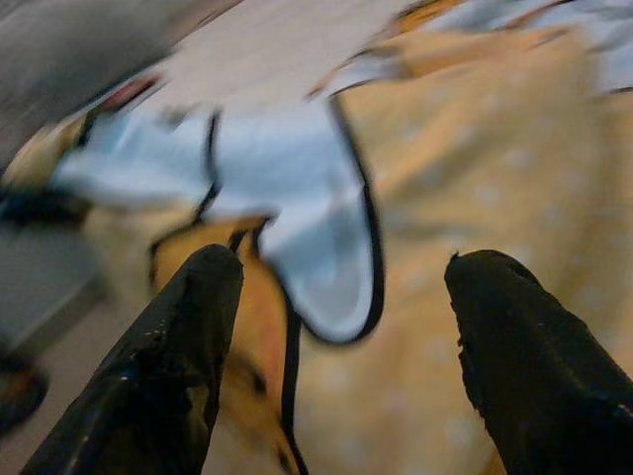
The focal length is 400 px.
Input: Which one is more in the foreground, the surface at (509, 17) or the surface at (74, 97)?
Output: It's the surface at (509, 17).
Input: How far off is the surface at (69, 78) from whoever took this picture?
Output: Maybe 91.7 cm.
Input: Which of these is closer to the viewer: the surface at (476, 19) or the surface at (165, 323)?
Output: The closer one is the surface at (165, 323).
